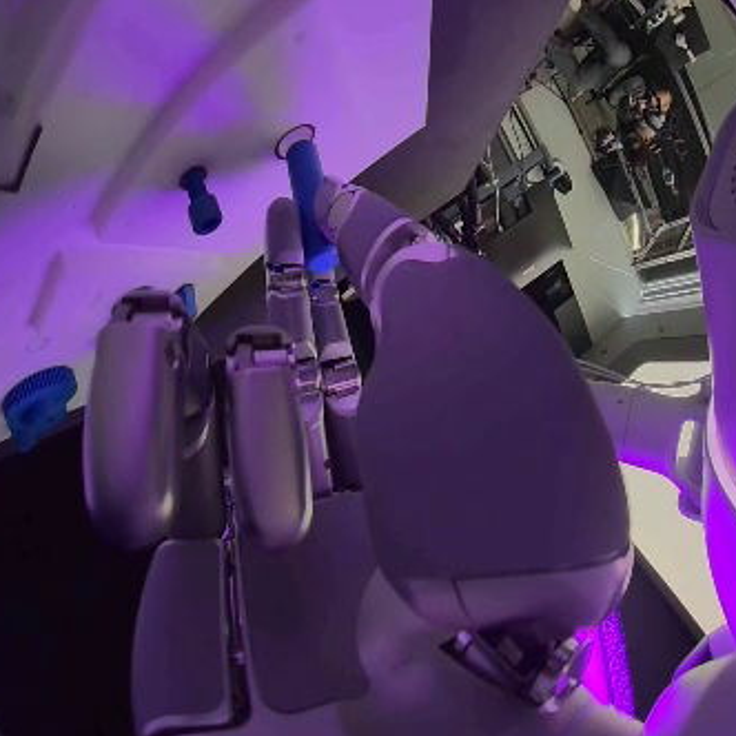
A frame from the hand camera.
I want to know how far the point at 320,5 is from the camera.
6.8 cm

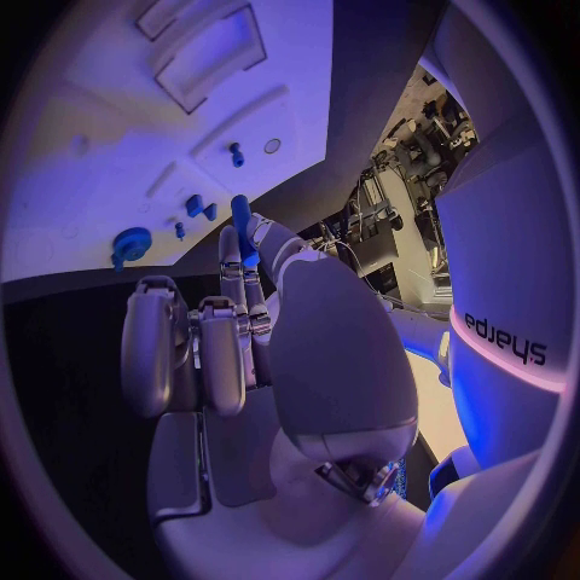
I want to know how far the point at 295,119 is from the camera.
15.1 cm

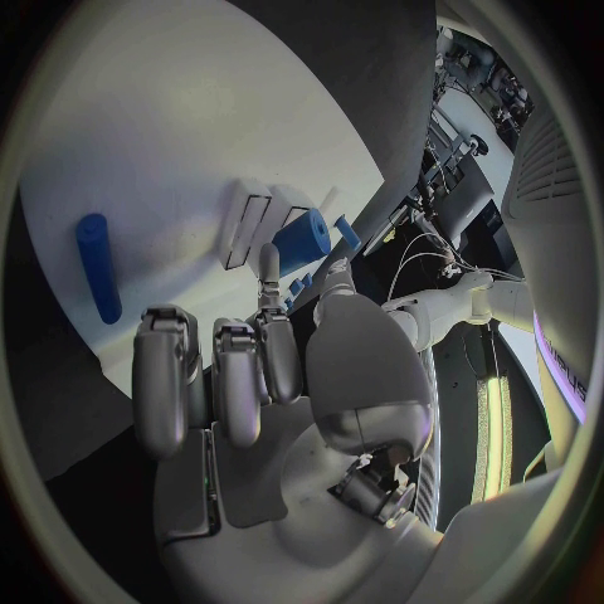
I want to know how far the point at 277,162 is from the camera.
9.6 cm

